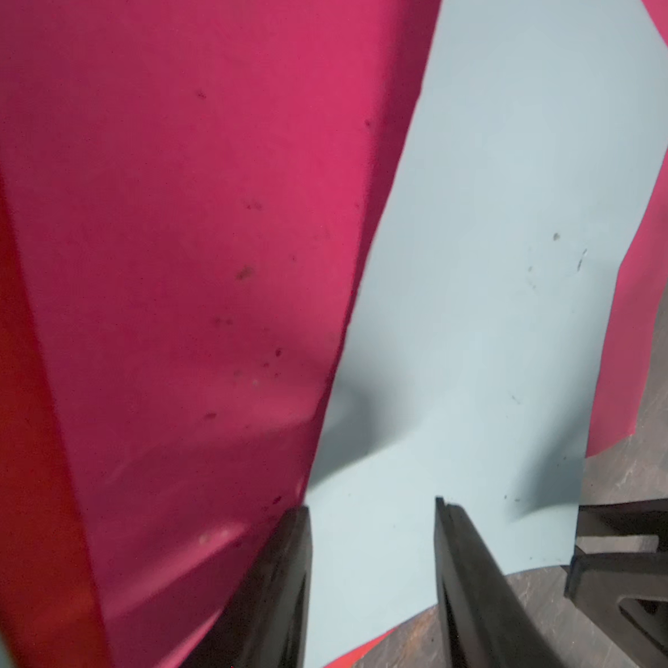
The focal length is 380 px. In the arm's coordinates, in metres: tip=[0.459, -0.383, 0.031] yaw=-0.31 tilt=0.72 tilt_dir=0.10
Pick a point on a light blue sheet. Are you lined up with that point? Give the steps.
Light blue sheet: at (555, 80)
Where the gripper would land if it went straight down: (344, 511)
Error right in the picture: about 0.070 m
Error up in the picture: about 0.111 m
Picture right, in the arm's axes = (cos(yaw), sin(yaw)) = (cos(-0.31), sin(-0.31)) = (0.952, -0.305)
Picture up, in the arm's axes = (-sin(yaw), cos(yaw)) = (0.305, 0.952)
Move = error right * picture right + error up * picture up = 0.070 * (0.952, -0.305) + 0.111 * (0.305, 0.952) = (0.100, 0.084) m
Goal = tip + move = (0.459, -0.383) + (0.100, 0.084) = (0.559, -0.299) m
Length of the move = sqrt(0.100^2 + 0.084^2) = 0.131 m
Lined up (within 0.02 m)? 0.131 >= 0.02, so no
